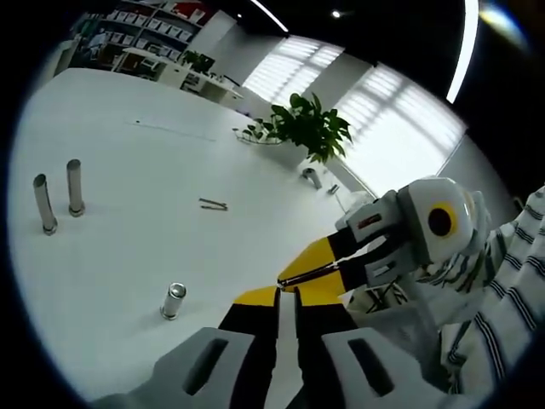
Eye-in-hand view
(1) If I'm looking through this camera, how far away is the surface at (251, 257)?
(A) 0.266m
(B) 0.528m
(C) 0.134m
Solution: A
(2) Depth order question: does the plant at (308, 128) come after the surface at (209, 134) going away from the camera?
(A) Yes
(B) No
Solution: A
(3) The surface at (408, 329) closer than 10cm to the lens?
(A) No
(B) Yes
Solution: A
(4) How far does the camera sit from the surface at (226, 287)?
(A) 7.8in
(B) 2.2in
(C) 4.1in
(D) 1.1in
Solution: A
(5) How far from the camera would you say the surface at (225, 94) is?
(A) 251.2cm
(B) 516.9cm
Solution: A
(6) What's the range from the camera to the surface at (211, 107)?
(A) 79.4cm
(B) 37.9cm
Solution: A
